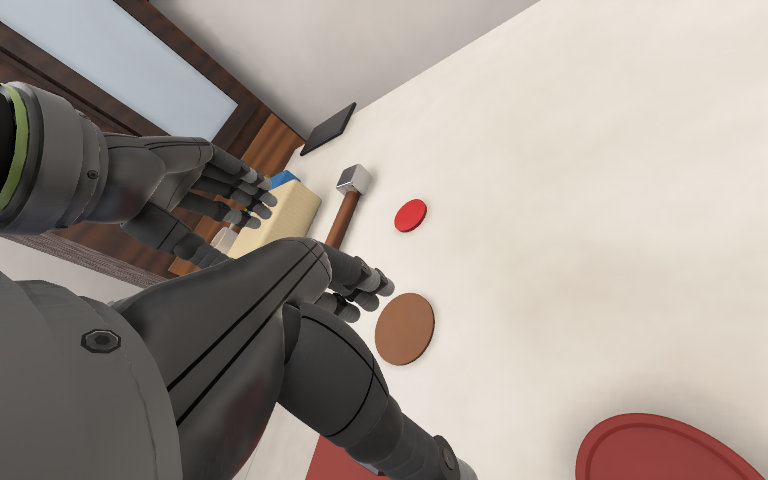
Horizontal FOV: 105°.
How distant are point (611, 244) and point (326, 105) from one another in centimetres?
109.1

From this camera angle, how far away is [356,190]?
1.962 feet

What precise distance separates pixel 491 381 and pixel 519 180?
0.24m

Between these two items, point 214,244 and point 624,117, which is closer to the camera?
point 624,117

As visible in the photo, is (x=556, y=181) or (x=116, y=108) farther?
(x=116, y=108)

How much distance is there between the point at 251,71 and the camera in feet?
3.58

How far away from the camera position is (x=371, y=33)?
2.777 ft

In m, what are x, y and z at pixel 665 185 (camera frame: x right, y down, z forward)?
(0.249, -0.048, 0.262)

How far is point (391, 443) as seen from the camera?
8.0 centimetres

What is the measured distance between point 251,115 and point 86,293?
194.9 cm

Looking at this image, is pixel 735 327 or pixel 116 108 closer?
pixel 735 327

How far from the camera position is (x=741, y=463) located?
137 mm

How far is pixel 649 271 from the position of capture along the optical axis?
0.780 feet

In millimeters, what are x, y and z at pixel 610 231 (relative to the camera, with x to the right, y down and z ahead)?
(208, -8, 272)

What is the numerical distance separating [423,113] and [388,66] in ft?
1.32

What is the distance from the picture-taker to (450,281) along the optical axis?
36.0 cm

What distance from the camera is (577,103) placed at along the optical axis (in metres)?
0.37

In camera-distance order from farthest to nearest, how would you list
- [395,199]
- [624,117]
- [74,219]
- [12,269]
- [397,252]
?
[12,269] → [395,199] → [397,252] → [624,117] → [74,219]

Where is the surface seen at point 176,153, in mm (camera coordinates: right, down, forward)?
(-123, -51, 176)

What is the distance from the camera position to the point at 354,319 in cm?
18.4

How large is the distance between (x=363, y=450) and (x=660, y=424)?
0.588 ft

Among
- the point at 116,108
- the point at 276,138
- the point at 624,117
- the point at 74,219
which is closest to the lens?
the point at 74,219

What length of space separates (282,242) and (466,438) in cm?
25.9
